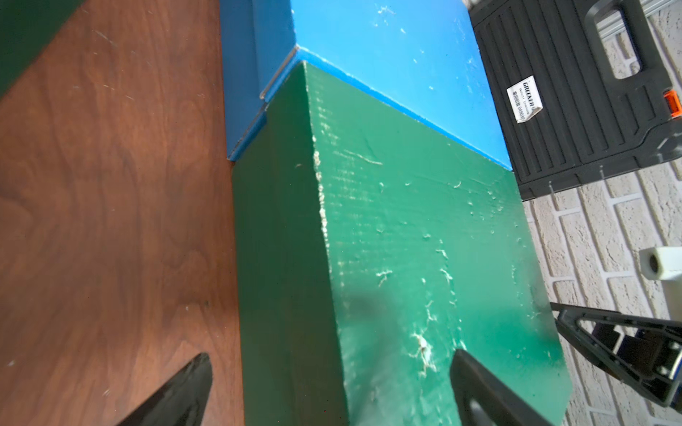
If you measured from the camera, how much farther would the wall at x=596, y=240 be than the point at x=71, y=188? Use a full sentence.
The range offset of the wall at x=596, y=240 beyond the point at x=71, y=188 is 438 millimetres.
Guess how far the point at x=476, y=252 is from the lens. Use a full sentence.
The distance from the camera to the point at x=476, y=252 comes out to 193 millimetres.
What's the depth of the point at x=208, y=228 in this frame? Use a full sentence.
In camera coordinates, the point at x=208, y=228 has a depth of 180 millimetres.
